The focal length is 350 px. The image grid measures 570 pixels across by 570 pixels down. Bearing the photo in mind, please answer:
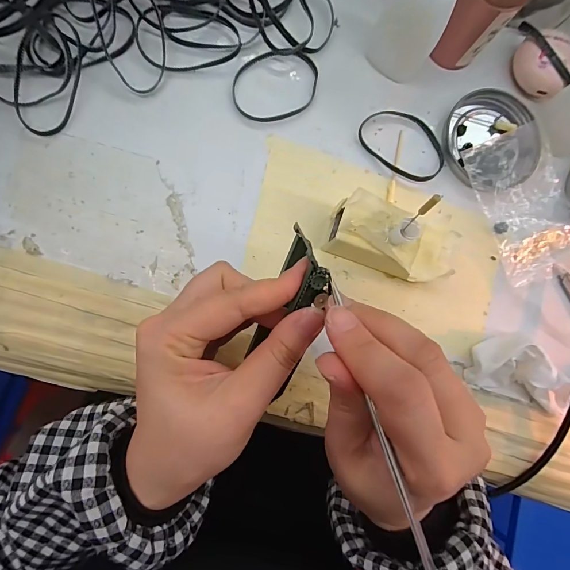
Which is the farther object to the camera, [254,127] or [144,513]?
[254,127]

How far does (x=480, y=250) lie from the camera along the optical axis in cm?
28.2

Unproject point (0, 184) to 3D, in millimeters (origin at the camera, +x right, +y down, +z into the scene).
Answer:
(-190, -65, 232)

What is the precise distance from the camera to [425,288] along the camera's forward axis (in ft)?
0.894

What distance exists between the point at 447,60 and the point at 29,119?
1.020 feet

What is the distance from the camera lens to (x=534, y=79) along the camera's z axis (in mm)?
299

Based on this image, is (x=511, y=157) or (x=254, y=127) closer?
(x=254, y=127)

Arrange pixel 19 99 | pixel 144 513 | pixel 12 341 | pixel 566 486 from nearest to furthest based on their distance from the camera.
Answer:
pixel 144 513, pixel 12 341, pixel 19 99, pixel 566 486

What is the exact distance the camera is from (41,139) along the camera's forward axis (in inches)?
9.42

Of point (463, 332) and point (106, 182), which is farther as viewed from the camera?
point (463, 332)

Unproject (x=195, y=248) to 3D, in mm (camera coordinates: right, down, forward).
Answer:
(-64, -24, 247)

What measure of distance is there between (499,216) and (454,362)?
0.119 m

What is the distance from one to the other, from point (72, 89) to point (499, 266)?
0.335 meters

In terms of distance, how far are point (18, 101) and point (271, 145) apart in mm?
169

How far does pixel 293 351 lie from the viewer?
160 millimetres

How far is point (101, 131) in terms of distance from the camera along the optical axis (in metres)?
0.247

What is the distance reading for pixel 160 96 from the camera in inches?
10.09

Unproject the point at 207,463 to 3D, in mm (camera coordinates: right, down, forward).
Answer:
(-36, 82, 151)

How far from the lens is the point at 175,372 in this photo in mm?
150

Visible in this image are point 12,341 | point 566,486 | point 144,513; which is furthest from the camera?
point 566,486

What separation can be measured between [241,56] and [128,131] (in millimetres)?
99

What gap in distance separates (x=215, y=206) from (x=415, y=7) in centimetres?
18.0

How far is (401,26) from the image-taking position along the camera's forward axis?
25.5 cm
